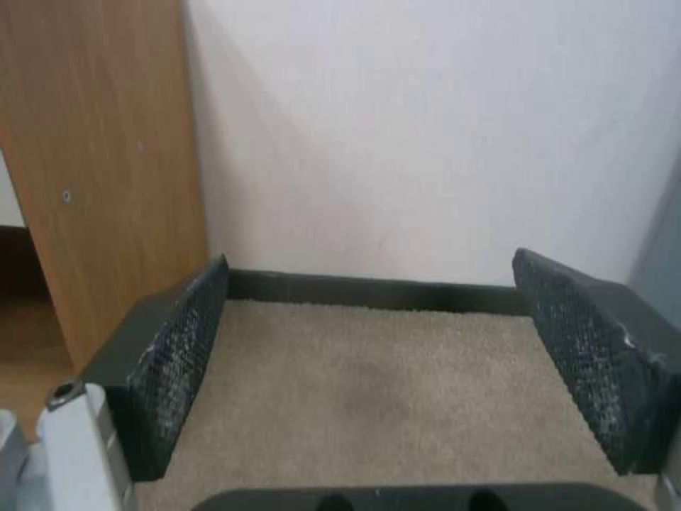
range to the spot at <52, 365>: 48.5 centimetres.
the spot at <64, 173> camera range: 31.1 centimetres.
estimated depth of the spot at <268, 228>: 66.8 centimetres.
